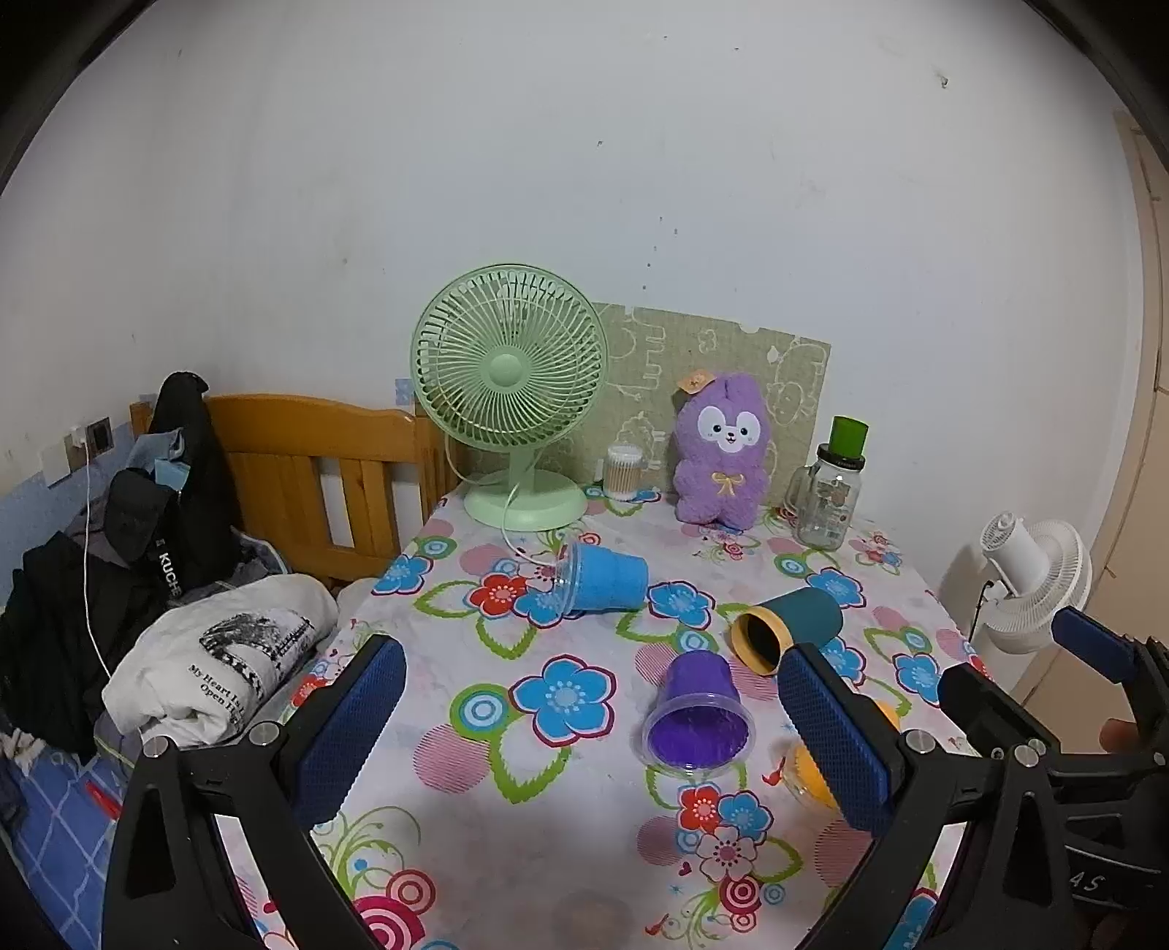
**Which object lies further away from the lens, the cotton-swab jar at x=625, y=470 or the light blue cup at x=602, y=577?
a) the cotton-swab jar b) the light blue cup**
a)

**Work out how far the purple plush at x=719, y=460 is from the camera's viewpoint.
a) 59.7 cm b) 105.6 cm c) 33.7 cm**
a)

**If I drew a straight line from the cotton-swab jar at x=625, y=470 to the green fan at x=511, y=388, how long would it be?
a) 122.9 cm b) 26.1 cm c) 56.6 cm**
b)

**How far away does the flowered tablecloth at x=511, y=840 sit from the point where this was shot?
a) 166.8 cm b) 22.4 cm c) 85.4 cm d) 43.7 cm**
b)

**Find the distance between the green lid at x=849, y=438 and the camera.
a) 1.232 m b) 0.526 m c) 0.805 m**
b)

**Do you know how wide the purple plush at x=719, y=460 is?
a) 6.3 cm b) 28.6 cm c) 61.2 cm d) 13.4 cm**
d)

